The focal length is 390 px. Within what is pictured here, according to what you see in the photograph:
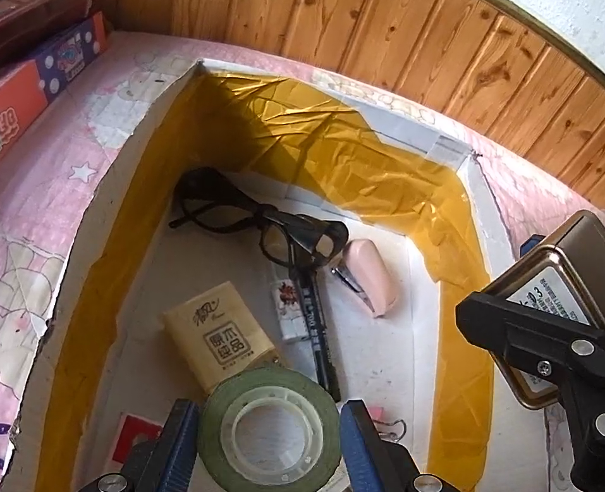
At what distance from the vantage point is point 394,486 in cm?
7.1

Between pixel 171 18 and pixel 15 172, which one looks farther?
pixel 171 18

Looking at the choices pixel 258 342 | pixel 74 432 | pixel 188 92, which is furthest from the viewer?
pixel 188 92

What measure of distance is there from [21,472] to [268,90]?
272 mm

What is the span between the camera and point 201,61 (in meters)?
0.252

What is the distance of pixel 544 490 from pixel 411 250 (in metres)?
0.253

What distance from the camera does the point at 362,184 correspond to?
13.01 inches

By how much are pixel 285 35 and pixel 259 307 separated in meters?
0.441

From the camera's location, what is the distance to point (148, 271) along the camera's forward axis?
0.883ft

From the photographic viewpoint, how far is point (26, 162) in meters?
0.303

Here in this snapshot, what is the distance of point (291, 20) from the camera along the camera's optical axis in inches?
20.06

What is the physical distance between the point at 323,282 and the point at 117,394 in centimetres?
17.8

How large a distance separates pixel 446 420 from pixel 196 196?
9.82 inches

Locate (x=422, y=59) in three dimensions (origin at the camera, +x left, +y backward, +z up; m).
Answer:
(-0.185, -0.530, 0.290)

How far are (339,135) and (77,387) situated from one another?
0.820ft

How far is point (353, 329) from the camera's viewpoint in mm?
292

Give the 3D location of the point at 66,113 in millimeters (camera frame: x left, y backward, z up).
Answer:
(253, -357, 158)

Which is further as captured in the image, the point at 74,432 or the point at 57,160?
the point at 57,160

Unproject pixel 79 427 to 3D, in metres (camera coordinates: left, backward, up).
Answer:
(0.118, -0.165, -0.093)

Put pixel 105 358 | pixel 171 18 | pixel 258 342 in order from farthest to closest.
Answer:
pixel 171 18 > pixel 258 342 > pixel 105 358

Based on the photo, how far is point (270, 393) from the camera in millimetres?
121

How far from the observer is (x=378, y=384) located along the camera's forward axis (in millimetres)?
270

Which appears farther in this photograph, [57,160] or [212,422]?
[57,160]
